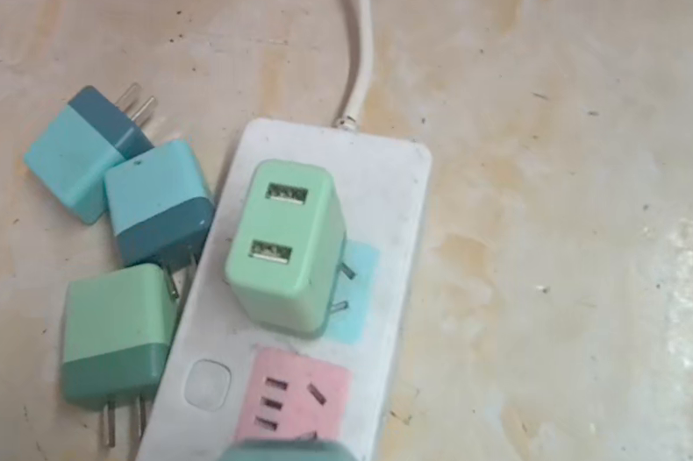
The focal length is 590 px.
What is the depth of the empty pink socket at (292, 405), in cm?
20.0
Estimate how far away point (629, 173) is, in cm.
23.5
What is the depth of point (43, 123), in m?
0.31
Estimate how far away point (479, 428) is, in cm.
21.2
